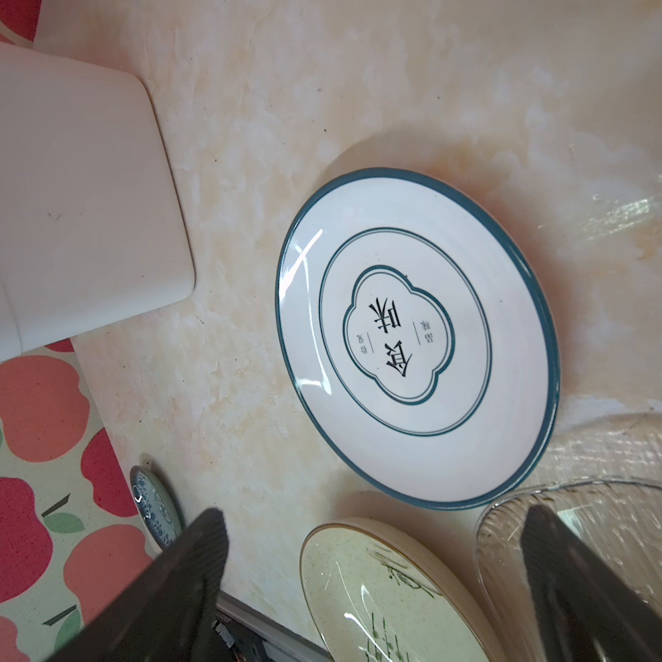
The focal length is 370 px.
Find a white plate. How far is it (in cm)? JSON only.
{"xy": [414, 320], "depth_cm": 20.5}
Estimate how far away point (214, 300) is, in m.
0.337
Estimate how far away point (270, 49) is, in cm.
22.2
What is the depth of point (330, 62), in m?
0.199
